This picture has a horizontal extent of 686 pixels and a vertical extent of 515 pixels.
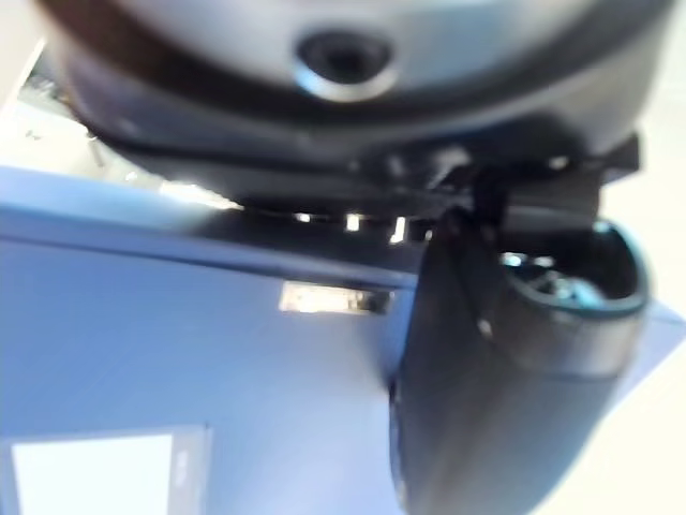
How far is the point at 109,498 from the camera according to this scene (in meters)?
0.086

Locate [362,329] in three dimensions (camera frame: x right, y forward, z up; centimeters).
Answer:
(0.2, 8.3, -1.4)

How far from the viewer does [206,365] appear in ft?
0.253

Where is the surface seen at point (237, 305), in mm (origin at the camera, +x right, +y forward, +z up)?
(-28, 73, -6)

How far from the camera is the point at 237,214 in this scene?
7.7 centimetres

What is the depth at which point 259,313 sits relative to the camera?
0.247ft

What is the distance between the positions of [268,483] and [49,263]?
82 millimetres

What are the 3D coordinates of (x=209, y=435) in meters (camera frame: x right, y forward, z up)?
(-0.039, 0.085, -0.042)

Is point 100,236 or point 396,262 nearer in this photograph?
point 100,236

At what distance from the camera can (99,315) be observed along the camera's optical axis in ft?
0.221

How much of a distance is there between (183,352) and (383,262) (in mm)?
52

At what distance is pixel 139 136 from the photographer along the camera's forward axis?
0.053m

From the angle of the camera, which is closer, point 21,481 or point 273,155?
point 273,155

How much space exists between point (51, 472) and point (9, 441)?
13 mm

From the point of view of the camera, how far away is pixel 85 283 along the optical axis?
0.064 metres

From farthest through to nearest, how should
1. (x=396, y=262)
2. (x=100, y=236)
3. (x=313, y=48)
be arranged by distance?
(x=396, y=262)
(x=100, y=236)
(x=313, y=48)

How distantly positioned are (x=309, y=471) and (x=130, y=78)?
0.106 m

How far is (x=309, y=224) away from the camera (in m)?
0.084

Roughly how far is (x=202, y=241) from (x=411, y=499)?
0.256 feet

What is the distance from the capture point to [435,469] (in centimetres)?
7.1

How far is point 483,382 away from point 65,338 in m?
0.086

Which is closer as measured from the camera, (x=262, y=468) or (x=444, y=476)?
(x=444, y=476)

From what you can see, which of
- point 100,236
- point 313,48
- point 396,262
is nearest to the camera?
point 313,48
